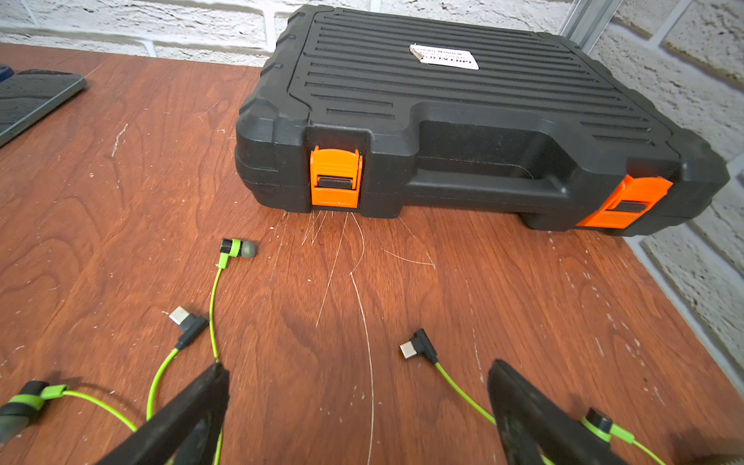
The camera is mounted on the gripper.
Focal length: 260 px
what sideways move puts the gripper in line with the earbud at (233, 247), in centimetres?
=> Maybe 8.8 cm left.
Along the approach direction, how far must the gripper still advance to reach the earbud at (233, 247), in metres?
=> About 0.093 m.
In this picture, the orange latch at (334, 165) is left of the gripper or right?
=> For the orange latch at (334, 165), it's left.
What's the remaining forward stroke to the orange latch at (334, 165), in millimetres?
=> Looks like 110 mm.
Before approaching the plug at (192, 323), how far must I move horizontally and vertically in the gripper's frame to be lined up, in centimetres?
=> It's 9.9 cm left and 2.7 cm down in the gripper's frame.
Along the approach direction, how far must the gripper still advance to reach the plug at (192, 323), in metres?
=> 0.051 m ahead.
